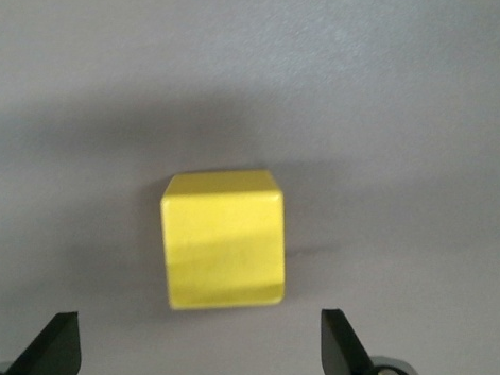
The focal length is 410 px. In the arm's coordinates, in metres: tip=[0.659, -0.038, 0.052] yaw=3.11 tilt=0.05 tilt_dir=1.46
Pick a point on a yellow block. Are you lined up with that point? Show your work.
Yellow block: at (221, 217)
Spot straight below the gripper: (202, 301)
Error right in the picture ≈ 0.009 m
Error up in the picture ≈ 0.037 m
Picture right, in the arm's axes = (cos(yaw), sin(yaw)) = (cos(3.11), sin(3.11)) = (-1.000, 0.032)
Picture up, in the arm's axes = (-sin(yaw), cos(yaw)) = (-0.032, -1.000)
Move = error right × picture right + error up × picture up = 0.009 × (-1.000, 0.032) + 0.037 × (-0.032, -1.000) = (-0.010, -0.037) m
Goal = tip + move = (0.659, -0.038) + (-0.010, -0.037) = (0.649, -0.075) m
Distance to move = √((-0.010)² + (-0.037)²) = 0.038 m
Lined up (within 0.02 m)? 0.038 ≥ 0.02, so no
